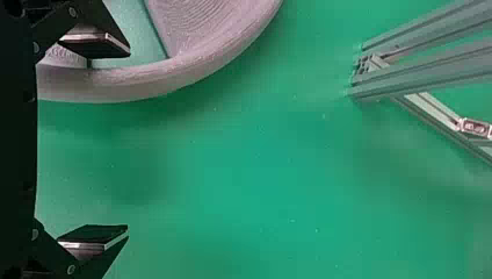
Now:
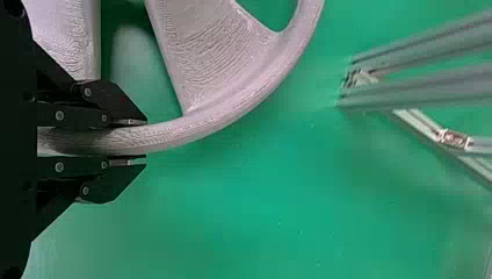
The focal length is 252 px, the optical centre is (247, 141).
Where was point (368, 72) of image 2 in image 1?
[380, 57]
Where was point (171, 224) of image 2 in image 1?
[176, 225]
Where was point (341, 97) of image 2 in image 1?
[353, 85]
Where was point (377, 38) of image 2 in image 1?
[388, 25]
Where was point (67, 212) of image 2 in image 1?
hidden
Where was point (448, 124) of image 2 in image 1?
[467, 114]
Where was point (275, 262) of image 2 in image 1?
[290, 264]
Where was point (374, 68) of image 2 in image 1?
[386, 52]
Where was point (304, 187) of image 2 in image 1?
[318, 183]
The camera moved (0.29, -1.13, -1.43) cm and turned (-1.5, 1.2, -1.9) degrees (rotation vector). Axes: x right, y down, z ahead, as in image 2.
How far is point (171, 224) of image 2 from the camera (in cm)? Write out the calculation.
Match in image 1: (176, 225)
Lens distortion: small
Corrected for the turn = (176, 225) rotated by (1.5, -1.2, 1.9) degrees = (168, 216)
Parallax in y = 216 − 224 = -8 px, too small to triangulate
Depth by eye ≈ 20.2 cm
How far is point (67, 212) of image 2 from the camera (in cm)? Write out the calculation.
Match in image 1: hidden, so can't triangulate
Depth by eye ≈ 17.3 cm
